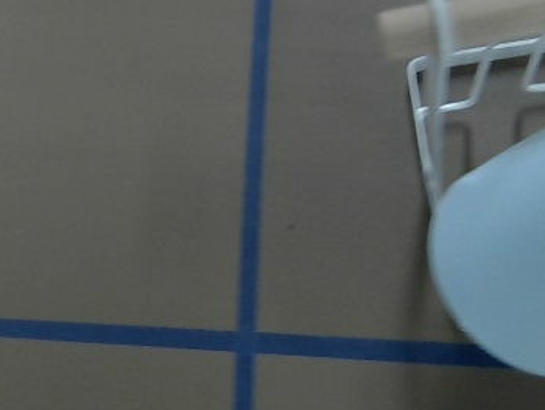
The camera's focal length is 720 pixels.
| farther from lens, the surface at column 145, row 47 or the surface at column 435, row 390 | the surface at column 145, row 47 |
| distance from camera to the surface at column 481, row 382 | 331 millimetres |
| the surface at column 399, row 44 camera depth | 192 millimetres |
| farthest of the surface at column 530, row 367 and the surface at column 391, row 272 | the surface at column 391, row 272 |
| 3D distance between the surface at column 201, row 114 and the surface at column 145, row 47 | 57 millimetres |
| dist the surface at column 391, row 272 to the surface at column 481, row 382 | 61 millimetres |
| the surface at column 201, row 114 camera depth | 390 millimetres |
